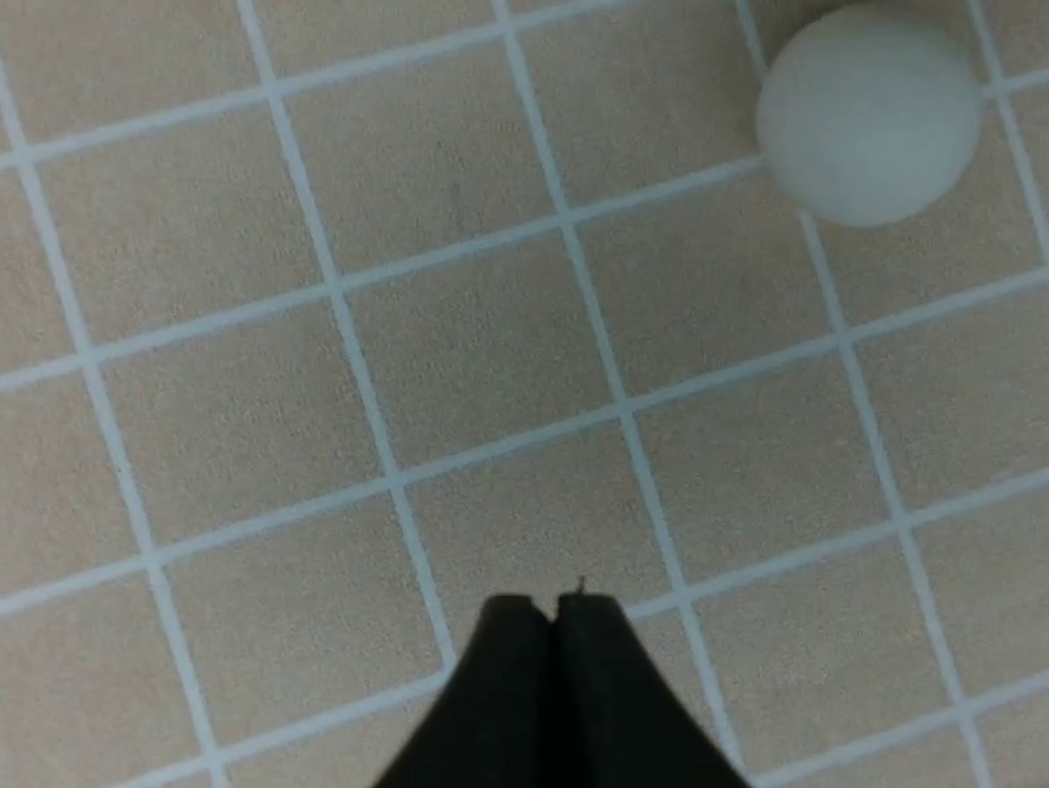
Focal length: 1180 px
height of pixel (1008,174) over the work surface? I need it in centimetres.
Around 0.0 cm
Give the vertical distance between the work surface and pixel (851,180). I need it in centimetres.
Around 2.9 cm
